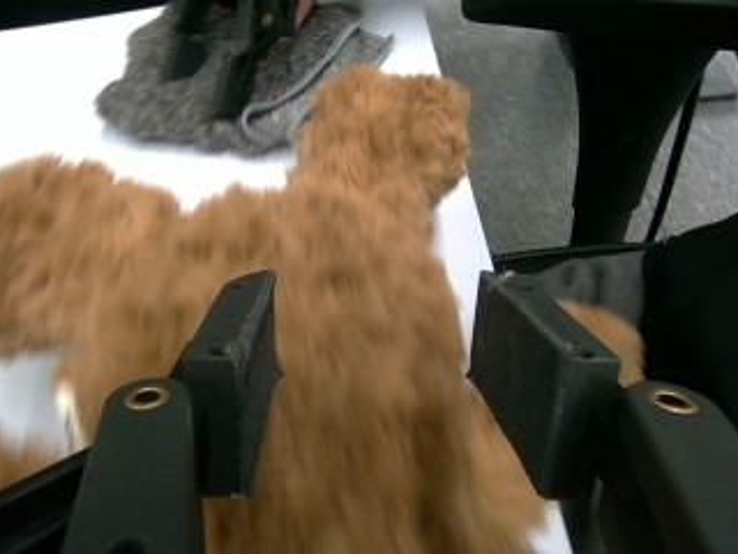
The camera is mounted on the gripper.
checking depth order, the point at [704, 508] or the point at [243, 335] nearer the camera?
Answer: The point at [704, 508]
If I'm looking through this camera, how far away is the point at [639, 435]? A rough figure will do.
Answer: 6 cm
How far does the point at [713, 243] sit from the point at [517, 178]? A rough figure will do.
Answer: 85 cm
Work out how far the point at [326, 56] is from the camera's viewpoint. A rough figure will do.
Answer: 31 cm
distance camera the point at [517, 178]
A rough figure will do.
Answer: 115 cm
